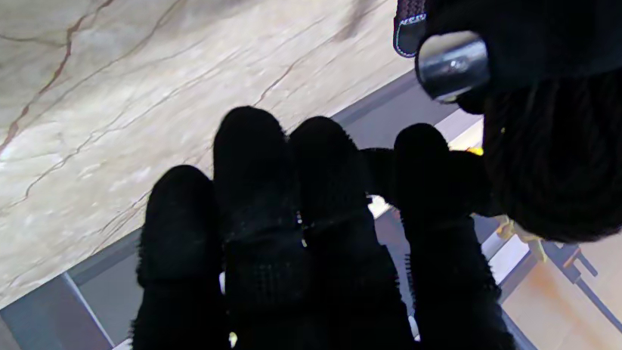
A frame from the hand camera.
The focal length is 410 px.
Prompt: Which is farther from the spot the photo was taken from, the point at (131, 0) or the point at (468, 32)?
Response: The point at (131, 0)

Prompt: distance camera the point at (7, 233)
Response: 28.8cm

Prompt: Measure the straight-line distance from the point at (335, 65) to the point at (246, 249).
Response: 32.3cm

Prompt: For this image, determine the depth of the point at (127, 174).
Response: 32.2cm

Prompt: The point at (246, 249) — depth?
Response: 9.5cm

Prompt: closest to cam between the point at (335, 65) and the point at (51, 145)?
Response: The point at (51, 145)

Prompt: Could you work out the distance between the point at (131, 0) and the point at (468, 32)?
Response: 15.3cm

